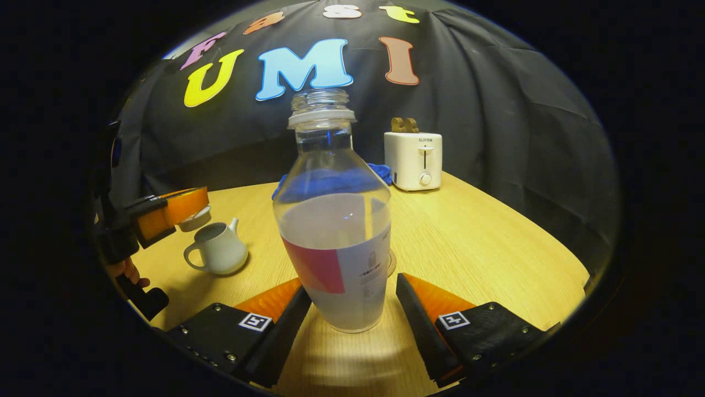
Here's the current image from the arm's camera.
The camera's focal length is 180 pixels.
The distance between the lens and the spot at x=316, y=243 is 7 cm.
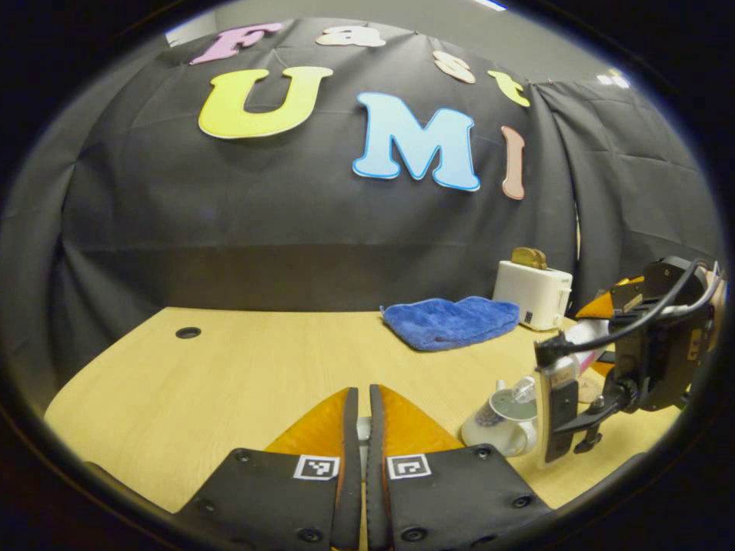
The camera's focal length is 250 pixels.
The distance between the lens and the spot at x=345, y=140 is 54 cm.
